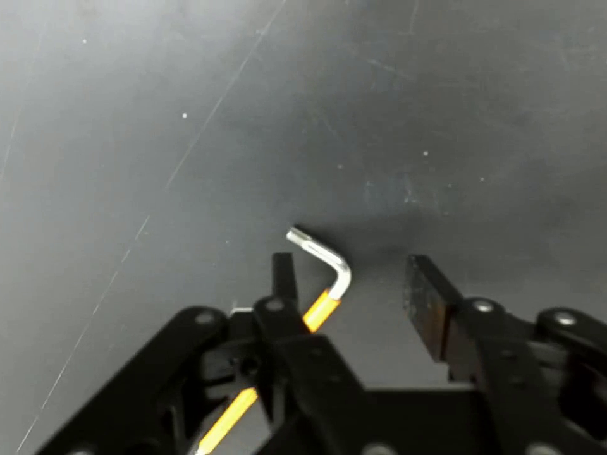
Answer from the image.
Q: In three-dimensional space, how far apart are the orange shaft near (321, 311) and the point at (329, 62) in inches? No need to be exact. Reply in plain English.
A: Somewhere around 4 inches.
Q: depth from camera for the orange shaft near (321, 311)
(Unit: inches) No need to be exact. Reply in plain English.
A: Close to 8 inches.
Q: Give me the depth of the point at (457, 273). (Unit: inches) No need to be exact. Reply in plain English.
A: Maybe 7 inches.
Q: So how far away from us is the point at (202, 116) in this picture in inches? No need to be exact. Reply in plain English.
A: About 7 inches from the camera.
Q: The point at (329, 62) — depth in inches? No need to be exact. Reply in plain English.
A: 6 inches.
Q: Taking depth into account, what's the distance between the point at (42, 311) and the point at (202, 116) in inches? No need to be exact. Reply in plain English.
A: They're about 6 inches apart.
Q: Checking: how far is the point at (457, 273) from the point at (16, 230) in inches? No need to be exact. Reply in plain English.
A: About 8 inches, straight-line.
